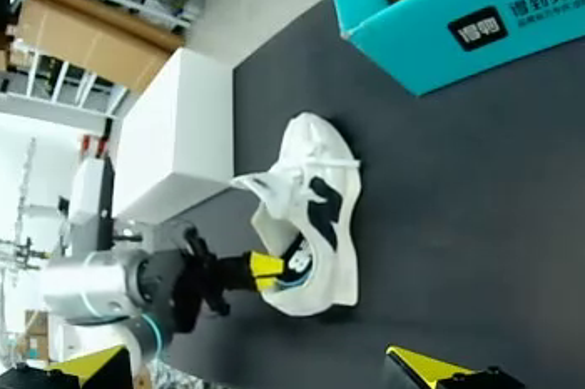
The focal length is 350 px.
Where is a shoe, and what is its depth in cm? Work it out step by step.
Pixel: (311, 189)
Edge pixels: (254, 228), (356, 201)
Apparent span = √((356 − 254)² + (228 − 201)²) = 106 px
True span ≈ 14.1 cm
Distance = focal length × true span ÷ apparent span = 350 × 14.1 ÷ 106 = 46.6 cm
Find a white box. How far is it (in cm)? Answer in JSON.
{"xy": [174, 152], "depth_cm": 62.8}
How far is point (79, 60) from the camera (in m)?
3.173
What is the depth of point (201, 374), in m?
0.723
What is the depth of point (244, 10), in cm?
237.5
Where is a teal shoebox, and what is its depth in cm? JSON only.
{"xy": [488, 10], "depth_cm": 23.5}
